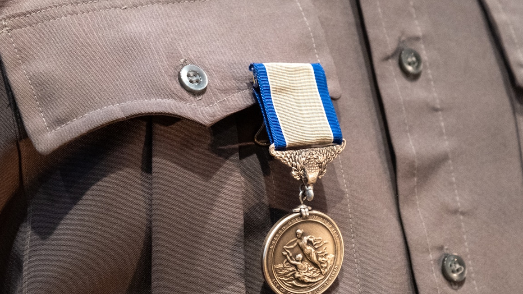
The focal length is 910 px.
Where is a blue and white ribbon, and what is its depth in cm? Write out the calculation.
Location: (295, 105)
Opposite edges: (264, 63), (325, 144)
Size in pixels = sqrt((325 - 264)^2 + (144 - 63)^2) = 101 px
True size ≈ 4.3 cm
Distance = focal length * true size / size in pixels = 910 * 4.3 / 101 = 38.7 cm
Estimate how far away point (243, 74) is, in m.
0.389
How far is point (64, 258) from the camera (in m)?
0.375
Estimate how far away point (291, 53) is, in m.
0.402
